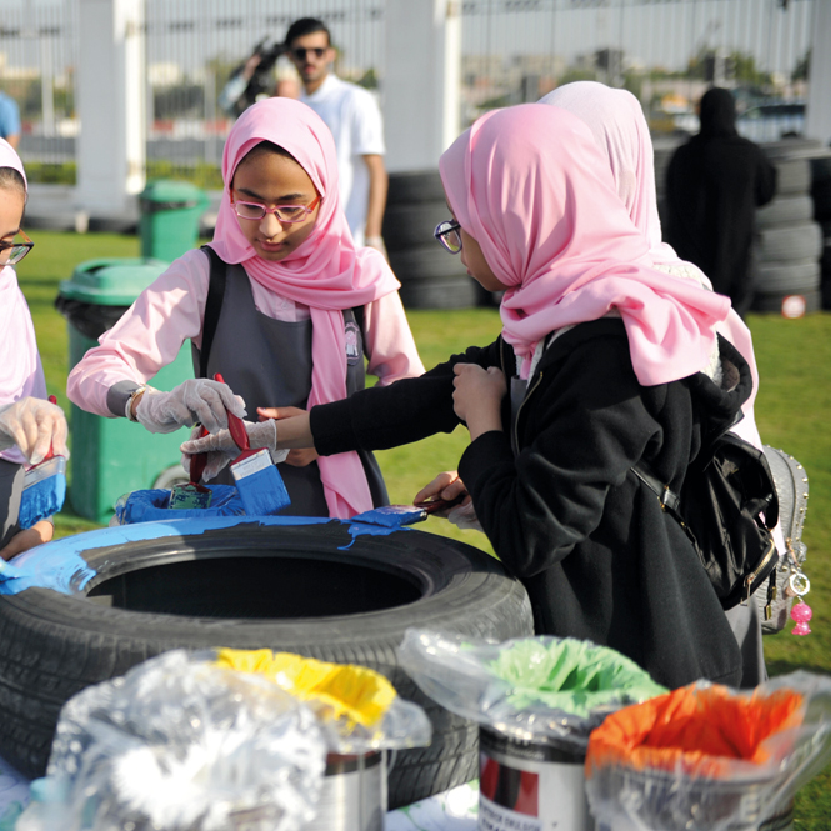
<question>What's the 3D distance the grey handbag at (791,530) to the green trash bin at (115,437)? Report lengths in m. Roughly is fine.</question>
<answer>2.6 m</answer>
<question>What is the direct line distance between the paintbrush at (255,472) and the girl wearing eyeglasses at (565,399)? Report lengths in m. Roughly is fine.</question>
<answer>0.6 m</answer>
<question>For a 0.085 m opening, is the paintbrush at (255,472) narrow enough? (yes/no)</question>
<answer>yes</answer>
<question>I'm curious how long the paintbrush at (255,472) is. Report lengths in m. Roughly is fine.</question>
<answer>0.2 m</answer>
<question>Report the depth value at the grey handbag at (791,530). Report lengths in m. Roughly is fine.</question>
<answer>2.4 m</answer>
